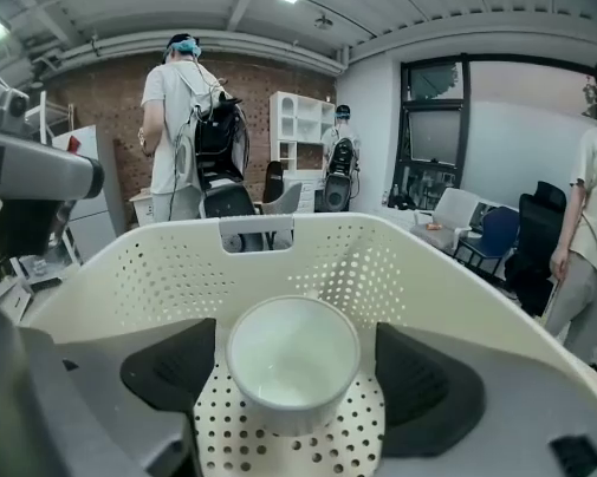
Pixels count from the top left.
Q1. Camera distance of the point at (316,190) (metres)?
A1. ~2.50 meters.

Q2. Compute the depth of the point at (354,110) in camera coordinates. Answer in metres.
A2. ~2.44 meters.

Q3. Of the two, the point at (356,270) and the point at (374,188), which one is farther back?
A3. The point at (374,188).

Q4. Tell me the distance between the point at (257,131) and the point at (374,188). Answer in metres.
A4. ~1.93 meters.

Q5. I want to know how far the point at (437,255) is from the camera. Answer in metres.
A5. ~0.11 meters.

